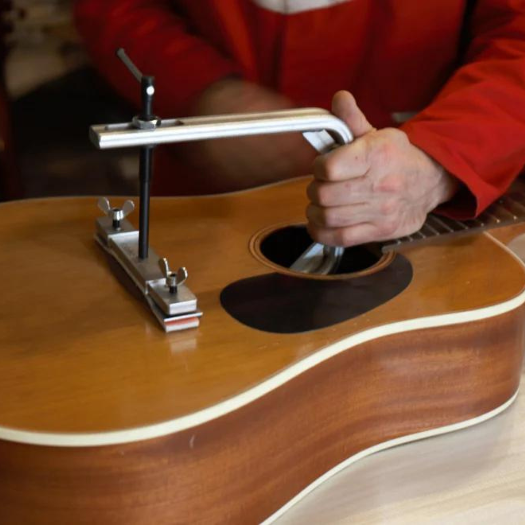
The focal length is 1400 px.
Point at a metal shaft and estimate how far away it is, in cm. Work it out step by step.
Position in the image: (145, 199)
Opposite edges: (143, 258), (146, 146)
Size in pixels = √((146 − 143)² + (258 − 146)²) = 112 px
Actual size ≈ 8.3 cm
Distance = focal length × actual size ÷ size in pixels = 1400 × 8.3 ÷ 112 = 103.8 cm
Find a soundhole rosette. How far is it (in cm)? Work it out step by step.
Position in the image: (300, 240)
Opposite edges: (249, 243), (388, 264)
Size in pixels = √((388 − 249)² + (264 − 243)²) = 141 px
Actual size ≈ 11.6 cm
Distance = focal length × actual size ÷ size in pixels = 1400 × 11.6 ÷ 141 = 115.2 cm
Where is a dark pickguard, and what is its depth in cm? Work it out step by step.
Position in the image: (312, 298)
Opposite edges: (225, 309), (409, 282)
Size in pixels = √((409 − 225)² + (309 − 282)²) = 186 px
Actual size ≈ 13.8 cm
Distance = focal length × actual size ÷ size in pixels = 1400 × 13.8 ÷ 186 = 103.9 cm
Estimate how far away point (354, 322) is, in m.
1.011
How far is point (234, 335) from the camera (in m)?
0.987
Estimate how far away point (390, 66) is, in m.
1.306
